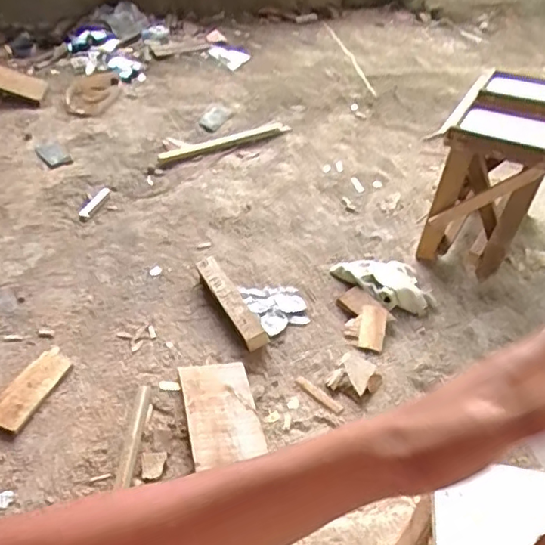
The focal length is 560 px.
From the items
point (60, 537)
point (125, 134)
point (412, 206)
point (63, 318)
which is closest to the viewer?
point (60, 537)

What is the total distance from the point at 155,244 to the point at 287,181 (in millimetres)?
433

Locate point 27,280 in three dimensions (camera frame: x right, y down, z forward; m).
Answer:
(-0.519, 0.015, 1.144)

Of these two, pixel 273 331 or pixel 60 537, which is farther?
pixel 273 331

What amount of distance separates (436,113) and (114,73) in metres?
1.072

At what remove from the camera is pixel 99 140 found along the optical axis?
160.8 cm

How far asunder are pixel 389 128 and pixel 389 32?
755 millimetres

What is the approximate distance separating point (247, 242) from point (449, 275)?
18.06 inches

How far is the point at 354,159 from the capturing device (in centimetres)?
161.8

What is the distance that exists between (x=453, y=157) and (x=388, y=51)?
1.241m

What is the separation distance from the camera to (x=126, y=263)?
1206mm

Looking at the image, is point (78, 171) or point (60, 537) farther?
point (78, 171)

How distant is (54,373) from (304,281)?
1.798 feet

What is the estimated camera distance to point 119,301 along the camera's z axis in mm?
1112

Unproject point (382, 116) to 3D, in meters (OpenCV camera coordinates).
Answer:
(0.338, -0.486, 1.851)

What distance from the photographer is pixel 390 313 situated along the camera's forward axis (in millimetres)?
1169

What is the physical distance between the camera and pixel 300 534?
0.306 metres

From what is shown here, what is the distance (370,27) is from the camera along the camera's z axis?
2371 millimetres

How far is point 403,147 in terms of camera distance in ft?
5.599

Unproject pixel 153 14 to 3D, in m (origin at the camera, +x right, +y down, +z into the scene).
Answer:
(-0.483, -1.028, 2.280)

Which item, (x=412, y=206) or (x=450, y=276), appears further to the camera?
(x=412, y=206)

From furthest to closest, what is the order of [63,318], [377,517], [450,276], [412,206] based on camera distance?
[412,206] > [450,276] > [63,318] > [377,517]

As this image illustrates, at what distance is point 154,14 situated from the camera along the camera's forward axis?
7.553 feet
